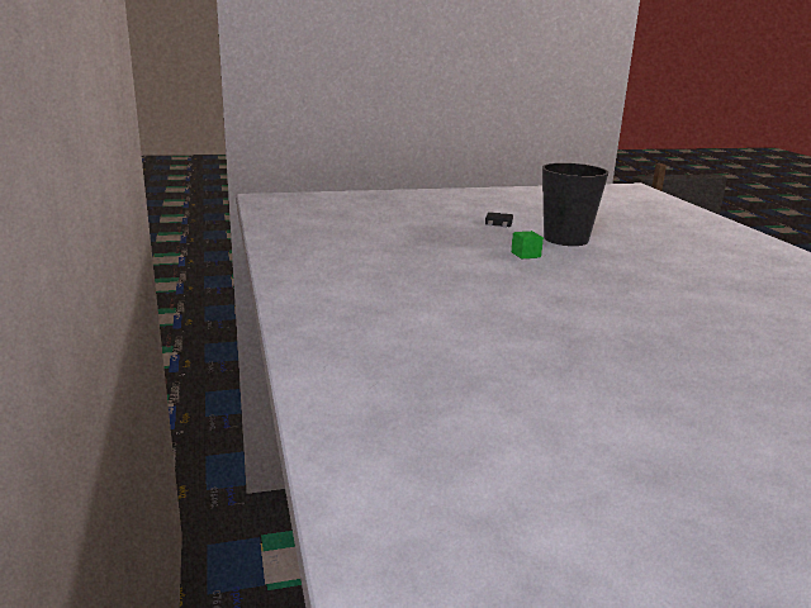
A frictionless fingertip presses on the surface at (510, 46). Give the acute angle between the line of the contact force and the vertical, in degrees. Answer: 90
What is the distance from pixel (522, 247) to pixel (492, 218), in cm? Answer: 15.9
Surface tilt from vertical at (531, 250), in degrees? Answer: 0
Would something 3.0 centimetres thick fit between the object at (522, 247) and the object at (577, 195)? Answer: Yes.
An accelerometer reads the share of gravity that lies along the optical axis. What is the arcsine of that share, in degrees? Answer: 23
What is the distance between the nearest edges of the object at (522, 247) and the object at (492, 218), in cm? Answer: 9.9
